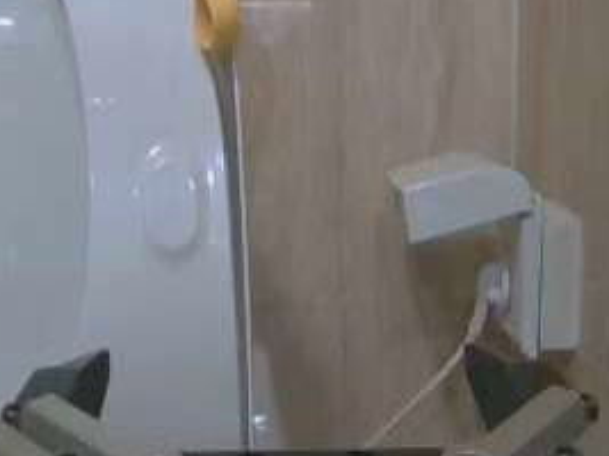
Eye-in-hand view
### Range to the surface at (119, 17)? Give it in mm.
425

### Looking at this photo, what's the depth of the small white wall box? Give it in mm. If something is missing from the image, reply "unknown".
630

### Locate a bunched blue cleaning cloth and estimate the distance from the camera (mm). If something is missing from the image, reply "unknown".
unknown

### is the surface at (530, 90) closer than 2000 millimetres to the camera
Yes

